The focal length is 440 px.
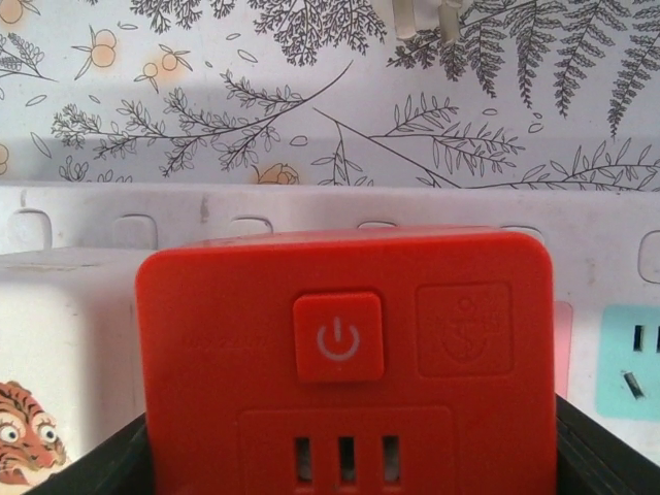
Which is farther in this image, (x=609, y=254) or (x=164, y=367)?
(x=609, y=254)

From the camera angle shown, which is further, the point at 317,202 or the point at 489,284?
the point at 317,202

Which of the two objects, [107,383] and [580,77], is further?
[580,77]

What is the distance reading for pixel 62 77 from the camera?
190 millimetres

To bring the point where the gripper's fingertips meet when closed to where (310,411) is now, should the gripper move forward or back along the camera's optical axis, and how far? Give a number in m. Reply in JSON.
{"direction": "back", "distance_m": 0.030}

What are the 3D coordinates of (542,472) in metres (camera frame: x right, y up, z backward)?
(0.032, -0.034, -0.065)

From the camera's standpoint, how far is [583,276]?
0.410 ft

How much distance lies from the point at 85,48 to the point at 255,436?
186 mm

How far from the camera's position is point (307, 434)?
0.215 feet

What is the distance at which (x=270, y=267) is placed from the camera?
0.064 meters

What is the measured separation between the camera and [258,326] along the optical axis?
0.064 meters

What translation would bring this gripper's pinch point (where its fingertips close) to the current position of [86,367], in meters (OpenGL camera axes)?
(-0.058, 0.009, -0.001)

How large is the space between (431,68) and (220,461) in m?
0.144

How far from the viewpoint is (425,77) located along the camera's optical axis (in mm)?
159

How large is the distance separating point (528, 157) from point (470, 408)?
11.8 cm

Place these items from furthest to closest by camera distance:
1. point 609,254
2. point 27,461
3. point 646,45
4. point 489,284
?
1. point 646,45
2. point 609,254
3. point 27,461
4. point 489,284

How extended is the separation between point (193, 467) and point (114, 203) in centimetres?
11.3

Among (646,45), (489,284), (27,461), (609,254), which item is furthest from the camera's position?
(646,45)

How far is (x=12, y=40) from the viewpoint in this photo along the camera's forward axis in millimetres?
194

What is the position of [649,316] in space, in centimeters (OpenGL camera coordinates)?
(9.2, -2.0, -12.2)

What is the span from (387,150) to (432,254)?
10.9cm

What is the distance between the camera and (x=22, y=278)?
0.097m

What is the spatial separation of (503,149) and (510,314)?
0.110 m

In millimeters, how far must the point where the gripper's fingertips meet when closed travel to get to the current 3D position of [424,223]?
62

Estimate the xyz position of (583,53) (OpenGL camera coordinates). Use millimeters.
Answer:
(87, 67, -148)

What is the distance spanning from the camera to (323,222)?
0.141 m

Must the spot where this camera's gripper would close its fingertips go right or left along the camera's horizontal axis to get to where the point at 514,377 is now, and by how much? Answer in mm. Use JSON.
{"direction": "right", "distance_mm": 20}
